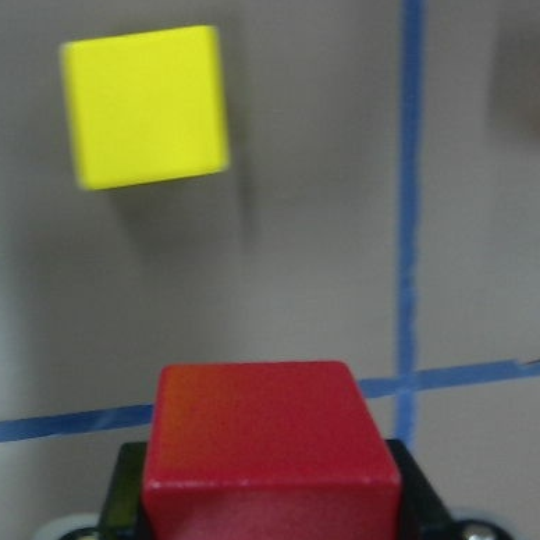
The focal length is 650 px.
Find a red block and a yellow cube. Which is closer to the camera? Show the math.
Red block: pixel (272, 479), depth ~ 12.1 cm
Yellow cube: pixel (145, 96), depth ~ 23.4 cm
Comparison: 12.1 < 23.4
Answer: red block
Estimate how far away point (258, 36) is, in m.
0.277
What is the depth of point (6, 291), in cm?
29.2
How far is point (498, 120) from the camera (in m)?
0.295
